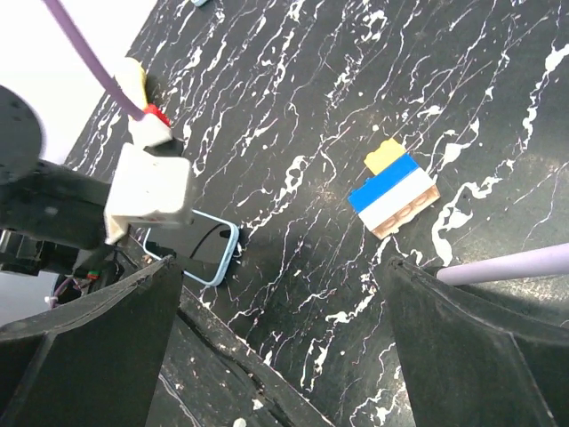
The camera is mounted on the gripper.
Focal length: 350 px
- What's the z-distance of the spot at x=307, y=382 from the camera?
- Roughly 310 mm.
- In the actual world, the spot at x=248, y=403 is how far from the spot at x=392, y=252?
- Roughly 201 mm.
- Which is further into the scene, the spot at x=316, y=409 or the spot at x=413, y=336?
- The spot at x=316, y=409.
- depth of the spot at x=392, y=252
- Roughly 306 mm.
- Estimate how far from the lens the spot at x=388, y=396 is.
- Roughly 273 mm.
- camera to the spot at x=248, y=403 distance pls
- Roughly 337 mm.
